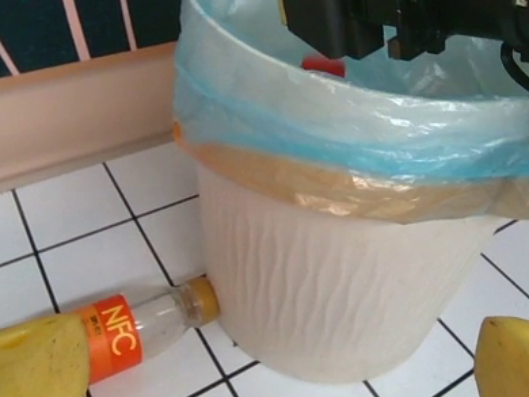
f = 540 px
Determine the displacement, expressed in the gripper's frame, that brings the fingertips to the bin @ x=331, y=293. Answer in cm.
right: 3.4 centimeters, down: 16.2 centimeters and forward: 19.5 centimeters
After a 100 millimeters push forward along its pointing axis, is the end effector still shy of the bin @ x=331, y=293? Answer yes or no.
yes
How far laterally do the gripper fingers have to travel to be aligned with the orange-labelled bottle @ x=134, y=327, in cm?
left: 10.9 centimeters
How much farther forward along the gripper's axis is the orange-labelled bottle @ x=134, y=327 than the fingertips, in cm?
23.5 centimeters
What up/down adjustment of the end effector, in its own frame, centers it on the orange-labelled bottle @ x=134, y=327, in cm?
down: 23.2 centimeters
